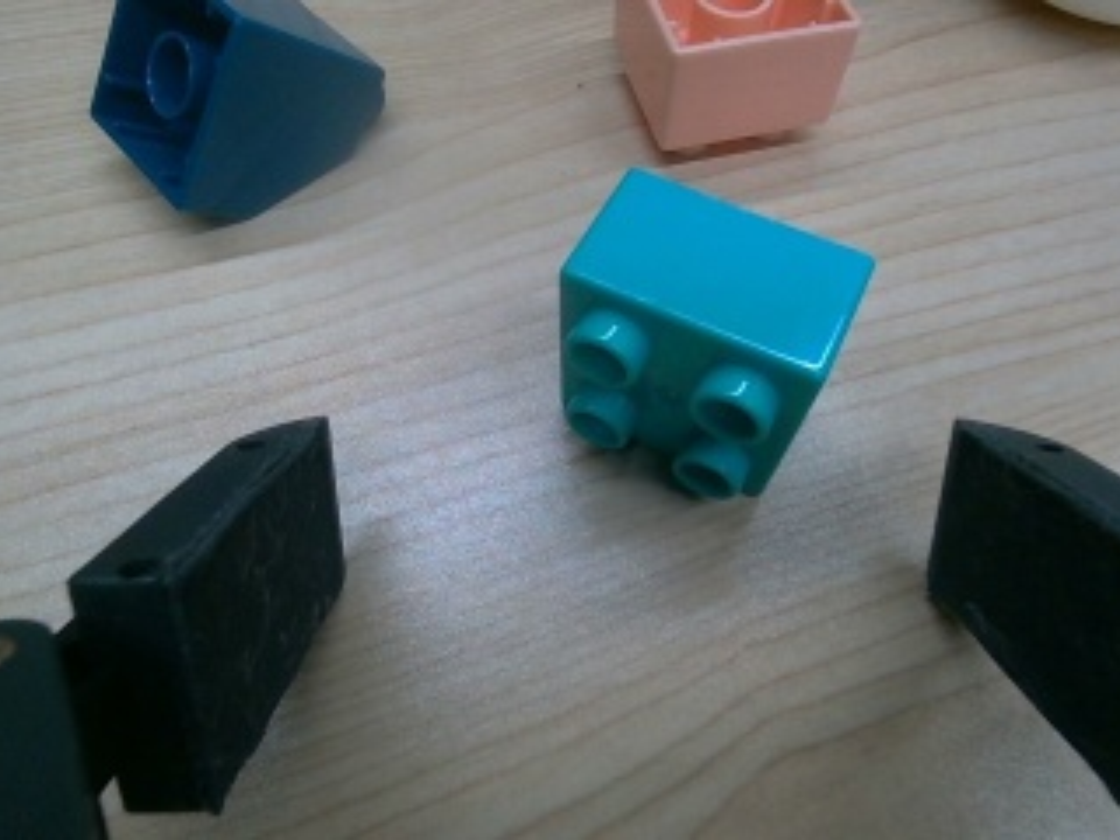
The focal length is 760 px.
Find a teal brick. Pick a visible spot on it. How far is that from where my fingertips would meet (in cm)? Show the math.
Where the fingertips would meet: pixel (629, 471), depth ~ 11.4 cm
Teal brick: pixel (712, 351), depth ~ 8.5 cm
Forward = object depth - fingertip depth = 8.5 - 11.4 = -2.9 cm
Right of the fingertips ~ 0.7 cm
Down from the fingertips ~ -1.5 cm
Straight-line distance = sqrt(forward**2 + right**2 + down**2) = sqrt((-2.9)**2 + 0.7**2 + (-1.5)**2) = 3.3 cm
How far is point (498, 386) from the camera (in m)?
0.117
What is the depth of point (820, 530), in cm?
10.6
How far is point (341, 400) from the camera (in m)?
0.116
